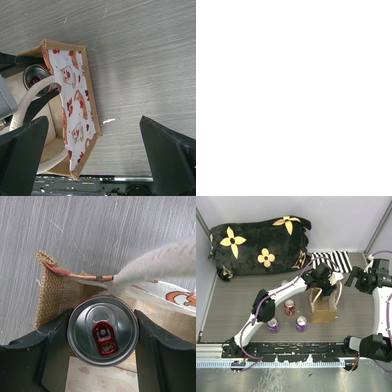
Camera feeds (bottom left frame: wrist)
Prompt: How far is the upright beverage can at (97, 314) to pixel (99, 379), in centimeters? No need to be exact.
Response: around 14 cm

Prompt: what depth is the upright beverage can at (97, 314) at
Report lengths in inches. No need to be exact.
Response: around 4 in

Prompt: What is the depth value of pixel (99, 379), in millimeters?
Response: around 208 mm

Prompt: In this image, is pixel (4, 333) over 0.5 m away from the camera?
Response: no

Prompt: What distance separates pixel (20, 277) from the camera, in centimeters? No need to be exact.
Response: around 26 cm

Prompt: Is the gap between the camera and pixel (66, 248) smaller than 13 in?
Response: yes

